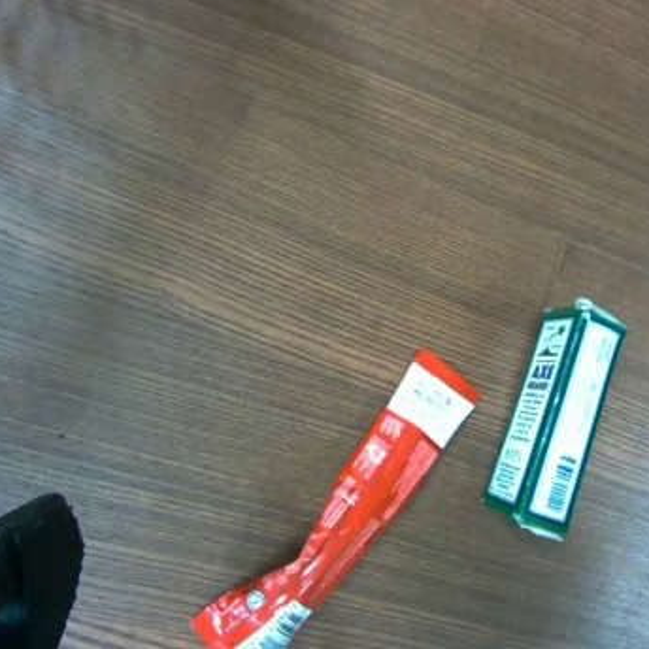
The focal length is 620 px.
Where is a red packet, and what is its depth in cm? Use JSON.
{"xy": [257, 614], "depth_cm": 23.8}
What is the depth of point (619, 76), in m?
0.325
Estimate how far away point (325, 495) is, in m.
0.260
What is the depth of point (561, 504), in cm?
25.4
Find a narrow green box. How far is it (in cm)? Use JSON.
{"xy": [563, 395], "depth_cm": 26.0}
